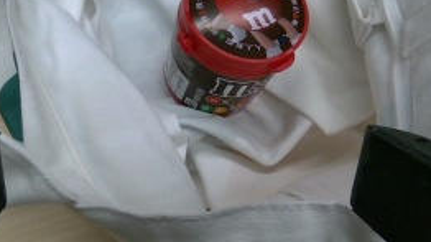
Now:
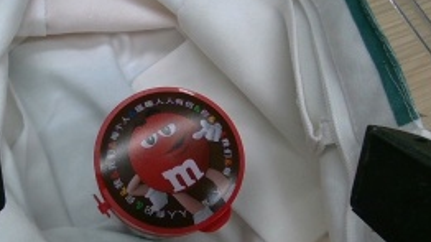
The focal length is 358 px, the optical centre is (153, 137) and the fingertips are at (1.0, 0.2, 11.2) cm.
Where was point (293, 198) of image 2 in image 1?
[334, 93]
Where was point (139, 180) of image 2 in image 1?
[222, 17]
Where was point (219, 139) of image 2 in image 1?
out of view
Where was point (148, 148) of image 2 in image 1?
out of view
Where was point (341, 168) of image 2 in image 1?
[386, 43]
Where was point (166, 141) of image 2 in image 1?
out of view
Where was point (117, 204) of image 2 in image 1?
[203, 35]
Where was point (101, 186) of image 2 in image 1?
[188, 21]
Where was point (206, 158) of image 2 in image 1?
[278, 10]
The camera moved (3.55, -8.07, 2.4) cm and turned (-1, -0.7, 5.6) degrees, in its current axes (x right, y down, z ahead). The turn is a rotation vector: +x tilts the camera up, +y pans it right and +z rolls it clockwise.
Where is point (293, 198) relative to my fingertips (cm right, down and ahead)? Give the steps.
In image 1: (334, 93)
Lens distortion: small
Corrected for the turn = (334, 93) rotated by (1, 0.7, -5.6) degrees = (335, 69)
Shift in y = 69 - 198 = -129 px
Pixels from centre = 69 - 137 = -68 px
Depth = (focal length * move down - pixels from centre * move ahead) / shift = (358 * (-8.07) - (-68) * 2.4) / (-129) = (-2889.06 - (-163.2)) / (-129) = -2725.86 / (-129) = 21.1 cm
Right of the camera = (x - centre x) * depth / focal length = (293 - 153) * 21.1 / 358 = 8.3 cm
Down from the camera = (y - centre y) * depth / focal length = (198 - 137) * 21.1 / 358 = 3.6 cm
Offset = (right, down, depth) - fingertips = (8.3, 3.6, 21.1) - (1.0, 0.2, 11.2) = (7.3, 3.4, 9.9) cm
Is that point where the fingertips would close? no
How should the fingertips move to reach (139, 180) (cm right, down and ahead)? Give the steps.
In image 1: (222, 17)
Lens distortion: small
Corrected for the turn = (222, 17) rotated by (1, 0.7, -5.6) degrees = (215, 3)
Shift in y = 3 - 180 = -177 px
Pixels from centre = 3 - 137 = -134 px
Depth = (focal length * move down - pixels from centre * move ahead) / shift = (358 * (-8.07) - (-134) * 2.4) / (-177) = (-2889.06 - (-321.6)) / (-177) = -2567.46 / (-177) = 14.5 cm
Right of the camera = (x - centre x) * depth / focal length = (139 - 153) * 14.5 / 358 = -0.6 cm
Down from the camera = (y - centre y) * depth / focal length = (180 - 137) * 14.5 / 358 = 1.7 cm
Offset = (right, down, depth) - fingertips = (-0.6, 1.7, 14.5) - (1.0, 0.2, 11.2) = (-1.6, 1.5, 3.3) cm
Is that point where the fingertips would close? no
